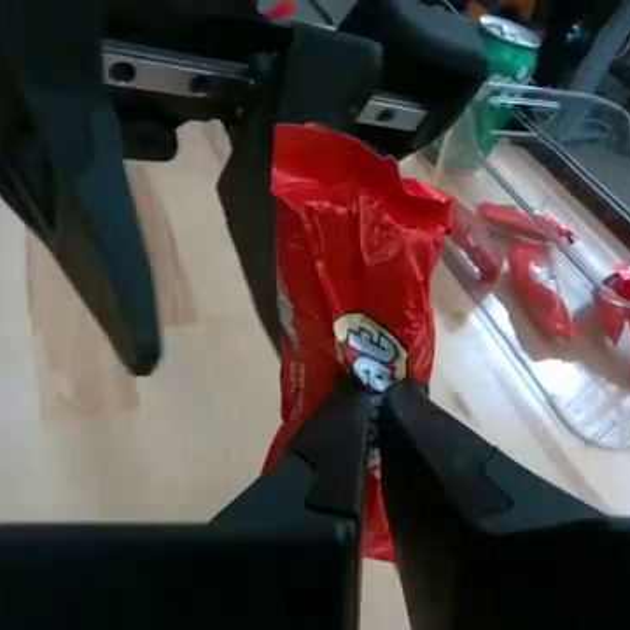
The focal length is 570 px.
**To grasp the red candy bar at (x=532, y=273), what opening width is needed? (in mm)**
28

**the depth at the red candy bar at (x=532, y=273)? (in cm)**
40.8

